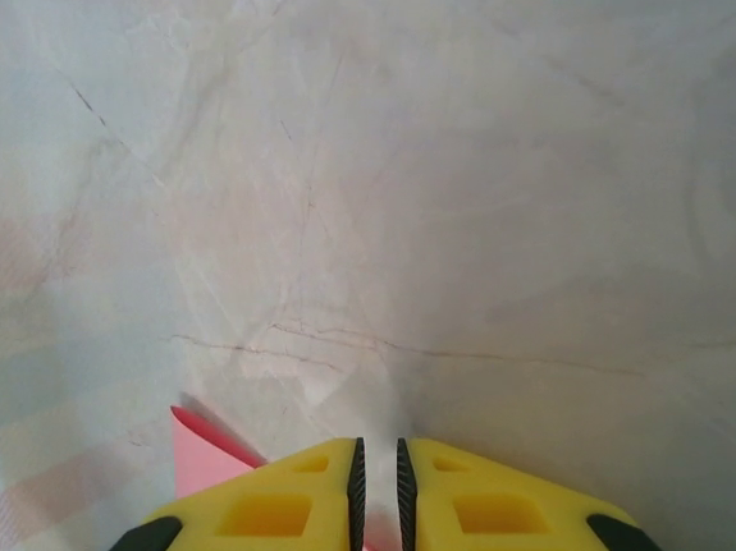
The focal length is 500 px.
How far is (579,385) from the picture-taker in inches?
2.90

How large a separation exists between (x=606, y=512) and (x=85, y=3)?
16.8 cm

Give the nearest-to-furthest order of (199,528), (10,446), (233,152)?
(199,528) < (233,152) < (10,446)

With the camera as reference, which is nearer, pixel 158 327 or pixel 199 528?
pixel 199 528

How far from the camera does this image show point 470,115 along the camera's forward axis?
0.075 metres

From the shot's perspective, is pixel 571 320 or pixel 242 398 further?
pixel 242 398

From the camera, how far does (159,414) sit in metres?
0.164

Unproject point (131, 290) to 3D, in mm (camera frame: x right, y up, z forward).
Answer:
(-74, -5, 158)

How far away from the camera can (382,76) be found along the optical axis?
0.083 m

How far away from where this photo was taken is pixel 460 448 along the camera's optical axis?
9.0 cm

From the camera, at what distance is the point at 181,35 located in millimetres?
114

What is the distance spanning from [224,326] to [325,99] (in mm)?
65

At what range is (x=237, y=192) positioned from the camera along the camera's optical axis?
4.47 inches

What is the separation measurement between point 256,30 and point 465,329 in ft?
0.232

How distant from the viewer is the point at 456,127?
3.03 inches

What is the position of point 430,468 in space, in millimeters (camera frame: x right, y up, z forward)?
(9, -29, 75)

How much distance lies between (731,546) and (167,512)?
0.243 ft

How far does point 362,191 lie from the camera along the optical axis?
9.1 cm

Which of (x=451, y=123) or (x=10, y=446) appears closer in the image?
(x=451, y=123)

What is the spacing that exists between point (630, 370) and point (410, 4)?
0.063 metres

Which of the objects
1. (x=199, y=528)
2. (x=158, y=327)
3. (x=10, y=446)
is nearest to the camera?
(x=199, y=528)

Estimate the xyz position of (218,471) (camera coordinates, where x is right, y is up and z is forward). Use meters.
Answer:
(-0.041, -0.054, 0.137)

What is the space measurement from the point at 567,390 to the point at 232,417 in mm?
93
